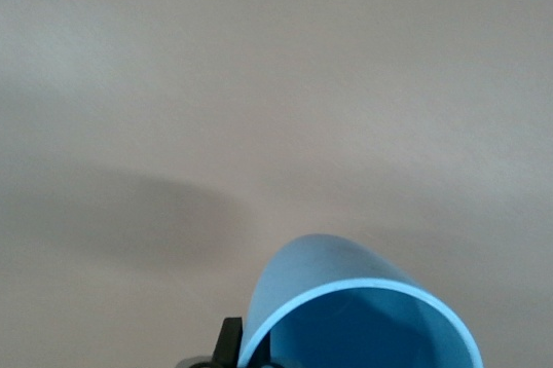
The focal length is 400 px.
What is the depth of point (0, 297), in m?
0.33
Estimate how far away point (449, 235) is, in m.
0.34
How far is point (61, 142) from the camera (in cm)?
30.4
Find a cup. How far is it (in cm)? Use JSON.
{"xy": [359, 346], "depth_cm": 19.8}
